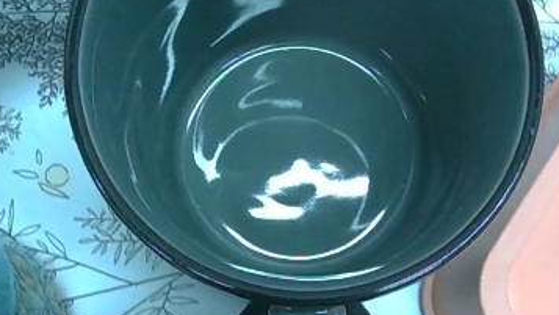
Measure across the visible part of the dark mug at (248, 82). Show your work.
Physical size ≈ 8.8 cm
Edges: (64, 82), (542, 82)
Apparent size = 542 − 64 = 478 px
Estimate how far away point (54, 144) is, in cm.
19.7
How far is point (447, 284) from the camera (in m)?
0.184
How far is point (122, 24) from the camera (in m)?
0.122
